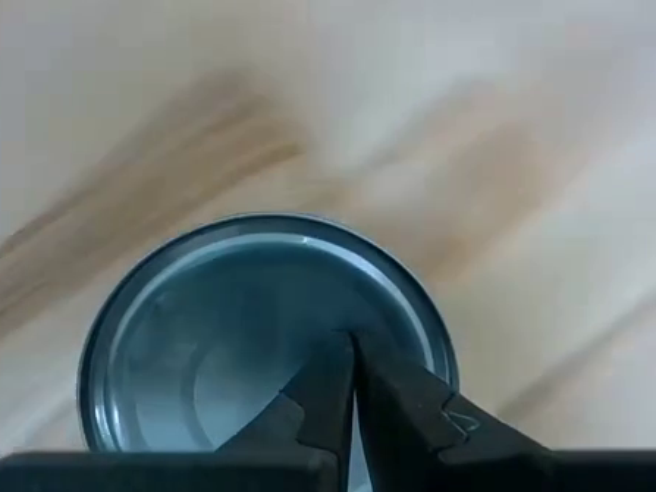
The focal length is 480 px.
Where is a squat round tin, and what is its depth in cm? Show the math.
Position in the image: (269, 279)
Edges: (81, 369), (418, 282)
Span in the image = √((418 − 81)² + (369 − 282)²) = 348 px
True span ≈ 9.2 cm
Depth = focal length × true span / span in the image = 480 × 9.2 / 348 = 12.7 cm
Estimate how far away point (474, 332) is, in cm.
13.6
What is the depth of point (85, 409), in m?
0.127
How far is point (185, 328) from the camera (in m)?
0.122
